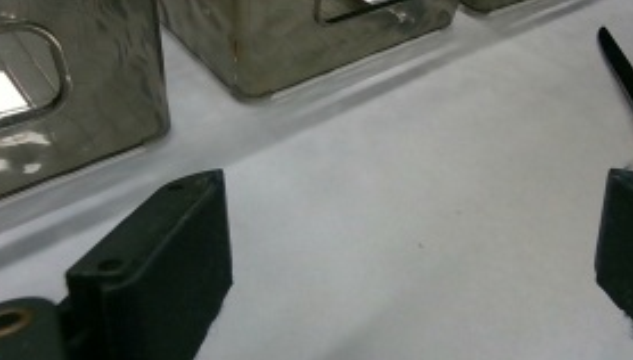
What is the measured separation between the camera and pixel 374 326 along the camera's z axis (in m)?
0.16

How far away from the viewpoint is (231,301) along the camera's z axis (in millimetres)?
160

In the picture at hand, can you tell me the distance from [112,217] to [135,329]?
12.0cm

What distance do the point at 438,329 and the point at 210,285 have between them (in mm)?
98

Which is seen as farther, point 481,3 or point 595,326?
point 481,3

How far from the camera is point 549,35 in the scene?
300 mm

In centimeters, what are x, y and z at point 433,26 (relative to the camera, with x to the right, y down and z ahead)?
(6.7, -8.8, 27.5)

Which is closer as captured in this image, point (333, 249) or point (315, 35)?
point (333, 249)

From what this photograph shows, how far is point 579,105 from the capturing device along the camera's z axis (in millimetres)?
251

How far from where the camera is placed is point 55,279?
160 millimetres

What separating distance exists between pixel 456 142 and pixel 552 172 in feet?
0.15

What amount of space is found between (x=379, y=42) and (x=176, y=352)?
0.21 m

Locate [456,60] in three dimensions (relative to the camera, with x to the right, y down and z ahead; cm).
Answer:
(7.8, -6.7, 26.7)

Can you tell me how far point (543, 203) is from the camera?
0.656 ft

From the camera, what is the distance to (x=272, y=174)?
0.20 metres

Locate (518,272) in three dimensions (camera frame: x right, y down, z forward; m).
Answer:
(0.074, 0.034, 0.176)

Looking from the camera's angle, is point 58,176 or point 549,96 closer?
point 58,176

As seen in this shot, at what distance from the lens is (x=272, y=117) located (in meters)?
0.22

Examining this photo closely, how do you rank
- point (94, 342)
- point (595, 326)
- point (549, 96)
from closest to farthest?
point (94, 342) → point (595, 326) → point (549, 96)

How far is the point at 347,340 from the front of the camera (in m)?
0.15

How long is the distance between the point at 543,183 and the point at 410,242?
7.4 cm

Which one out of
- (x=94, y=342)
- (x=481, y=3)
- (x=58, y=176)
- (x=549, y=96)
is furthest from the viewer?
(x=481, y=3)

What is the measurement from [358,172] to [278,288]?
2.43 inches
